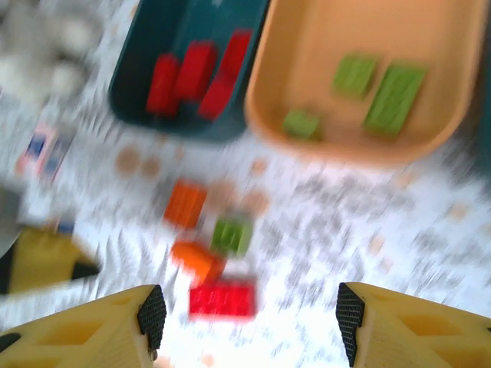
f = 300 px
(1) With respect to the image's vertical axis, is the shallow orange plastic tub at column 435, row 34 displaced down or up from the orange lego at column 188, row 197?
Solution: Up
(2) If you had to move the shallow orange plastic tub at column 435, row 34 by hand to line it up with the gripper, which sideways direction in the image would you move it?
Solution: Left
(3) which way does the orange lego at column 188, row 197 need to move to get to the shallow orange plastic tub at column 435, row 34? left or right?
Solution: Right
